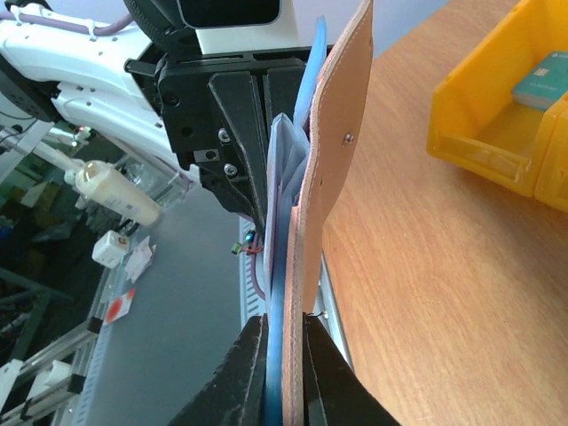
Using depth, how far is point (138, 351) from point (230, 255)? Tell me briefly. It comes to 21.9 centimetres.
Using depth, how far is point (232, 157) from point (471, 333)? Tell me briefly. It comes to 23.7 centimetres.
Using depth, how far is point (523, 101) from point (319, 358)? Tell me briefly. It comes to 39.6 centimetres.
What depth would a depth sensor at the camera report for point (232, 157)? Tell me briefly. I'd say 17.7 centimetres.
